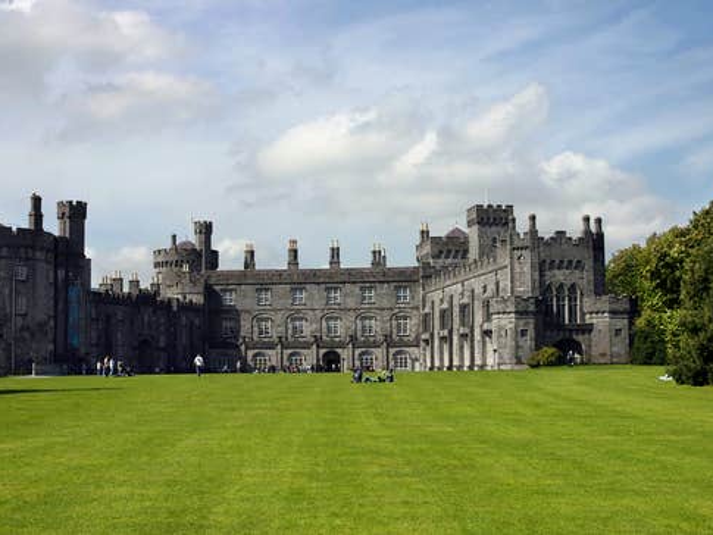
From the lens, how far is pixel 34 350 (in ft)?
239

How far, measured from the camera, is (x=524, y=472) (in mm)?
17021

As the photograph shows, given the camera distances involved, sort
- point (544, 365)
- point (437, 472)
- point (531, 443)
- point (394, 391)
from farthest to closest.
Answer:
point (544, 365) > point (394, 391) > point (531, 443) > point (437, 472)

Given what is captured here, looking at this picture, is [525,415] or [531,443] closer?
[531,443]

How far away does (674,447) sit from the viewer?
67.1ft

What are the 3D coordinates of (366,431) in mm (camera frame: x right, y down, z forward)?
(219, 3527, 23303)

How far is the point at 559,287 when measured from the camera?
3058 inches

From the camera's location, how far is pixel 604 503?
47.4 feet

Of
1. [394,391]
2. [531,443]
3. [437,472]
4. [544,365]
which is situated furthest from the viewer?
[544,365]

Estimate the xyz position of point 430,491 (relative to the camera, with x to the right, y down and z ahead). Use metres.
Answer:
(1.03, 3.14, 15.21)

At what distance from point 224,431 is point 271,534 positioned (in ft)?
36.1

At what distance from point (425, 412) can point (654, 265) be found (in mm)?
28980

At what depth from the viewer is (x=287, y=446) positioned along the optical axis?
2029cm

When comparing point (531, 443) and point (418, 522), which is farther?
point (531, 443)

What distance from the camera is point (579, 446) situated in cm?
2059

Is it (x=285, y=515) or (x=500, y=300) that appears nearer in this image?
(x=285, y=515)

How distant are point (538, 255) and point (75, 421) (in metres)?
55.7

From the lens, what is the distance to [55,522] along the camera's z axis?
13.0m

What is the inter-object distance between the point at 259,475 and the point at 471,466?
3.52 metres

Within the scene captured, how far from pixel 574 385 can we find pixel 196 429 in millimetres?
22556

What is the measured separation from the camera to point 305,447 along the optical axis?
65.8 feet

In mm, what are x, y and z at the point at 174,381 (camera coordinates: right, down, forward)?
(-8456, 5288, 49837)

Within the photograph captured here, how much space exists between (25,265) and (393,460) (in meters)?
60.0
